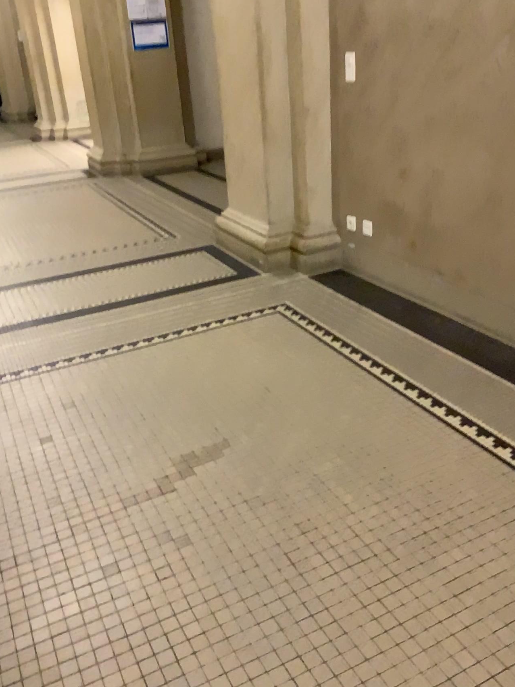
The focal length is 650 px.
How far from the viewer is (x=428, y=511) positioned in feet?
6.52

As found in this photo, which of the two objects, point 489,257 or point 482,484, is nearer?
point 482,484

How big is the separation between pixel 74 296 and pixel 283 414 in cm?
191

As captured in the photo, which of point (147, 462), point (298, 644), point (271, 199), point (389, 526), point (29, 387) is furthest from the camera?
point (271, 199)

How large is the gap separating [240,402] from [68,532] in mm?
892

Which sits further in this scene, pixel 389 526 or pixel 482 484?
pixel 482 484

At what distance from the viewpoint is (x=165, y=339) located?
3.27m

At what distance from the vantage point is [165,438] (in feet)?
7.99

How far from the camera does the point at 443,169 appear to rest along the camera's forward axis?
3058 mm

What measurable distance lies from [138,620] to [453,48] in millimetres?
2594

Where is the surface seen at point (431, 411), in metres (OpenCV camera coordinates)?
(0.67, 0.26, 2.48)

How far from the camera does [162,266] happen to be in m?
4.26

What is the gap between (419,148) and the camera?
10.4 feet

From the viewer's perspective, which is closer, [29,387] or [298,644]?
[298,644]

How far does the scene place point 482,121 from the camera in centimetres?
276

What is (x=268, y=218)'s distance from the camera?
4038mm

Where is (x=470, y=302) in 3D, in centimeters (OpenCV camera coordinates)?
(103, -20, 312)

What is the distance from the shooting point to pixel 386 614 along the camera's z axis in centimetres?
165

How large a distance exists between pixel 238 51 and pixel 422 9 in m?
1.38

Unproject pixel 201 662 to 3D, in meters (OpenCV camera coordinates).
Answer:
(-0.13, 0.75, 1.54)

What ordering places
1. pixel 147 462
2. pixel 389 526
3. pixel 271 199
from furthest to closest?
pixel 271 199
pixel 147 462
pixel 389 526

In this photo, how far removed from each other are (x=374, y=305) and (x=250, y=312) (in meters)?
0.67

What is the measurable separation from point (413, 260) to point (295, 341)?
2.75ft
